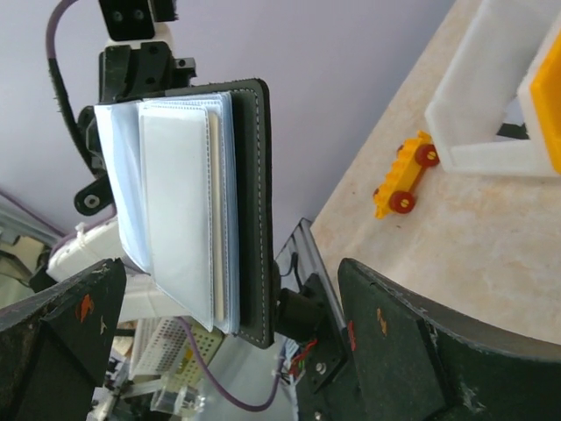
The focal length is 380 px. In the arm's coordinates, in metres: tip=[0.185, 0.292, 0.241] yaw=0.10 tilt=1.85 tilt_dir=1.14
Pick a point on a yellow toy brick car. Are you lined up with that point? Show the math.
Yellow toy brick car: pixel (394, 199)
Where the gripper would land, going straight down: right of the picture
Gap right in the picture ~ 0.056 m (measured parallel to the ground, though from here the point appears left of the landing spot)
Gap up in the picture ~ 0.307 m
Picture right, in the arm's axes = (cos(yaw), sin(yaw)) = (cos(0.10), sin(0.10)) = (0.995, 0.100)
Picture up, in the arm's axes = (-sin(yaw), cos(yaw)) = (-0.100, 0.995)
Move = gap right * picture right + gap up * picture up = 0.056 * (0.995, 0.100) + 0.307 * (-0.100, 0.995) = (0.025, 0.311) m
New position = tip + move = (0.185, 0.292) + (0.025, 0.311) = (0.210, 0.603) m
Length of the move = sqrt(0.025**2 + 0.311**2) = 0.312 m
Lined up (within 0.02 m)? 0.312 >= 0.02, so no
